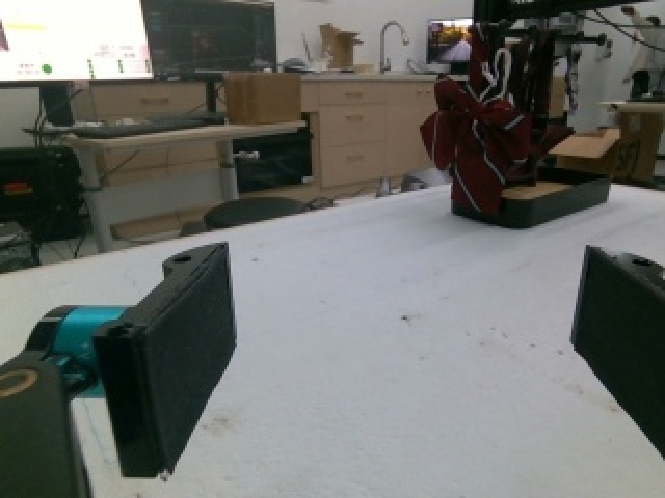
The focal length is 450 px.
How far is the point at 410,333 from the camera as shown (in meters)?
0.26

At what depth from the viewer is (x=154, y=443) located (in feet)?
0.23

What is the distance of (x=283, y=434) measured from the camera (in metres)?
0.19

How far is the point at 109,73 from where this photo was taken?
5.130ft

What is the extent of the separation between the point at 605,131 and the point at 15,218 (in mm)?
2911

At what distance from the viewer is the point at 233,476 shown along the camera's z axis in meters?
0.17

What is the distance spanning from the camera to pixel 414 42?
3.46 meters

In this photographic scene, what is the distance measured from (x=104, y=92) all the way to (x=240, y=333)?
7.697 feet

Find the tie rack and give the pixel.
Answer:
(512,146)

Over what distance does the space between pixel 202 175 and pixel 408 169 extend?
1751mm

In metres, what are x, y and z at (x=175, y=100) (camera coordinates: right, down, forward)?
(-0.809, -0.772, 2.388)

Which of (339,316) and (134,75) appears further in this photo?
(134,75)

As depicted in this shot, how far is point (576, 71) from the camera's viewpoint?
3.32 metres

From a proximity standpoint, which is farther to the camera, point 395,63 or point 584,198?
point 395,63

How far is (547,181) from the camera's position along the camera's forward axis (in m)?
0.59

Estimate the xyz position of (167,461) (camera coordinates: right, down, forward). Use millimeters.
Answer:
(-26, 33, 72)

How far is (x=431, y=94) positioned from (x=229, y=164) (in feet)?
6.05
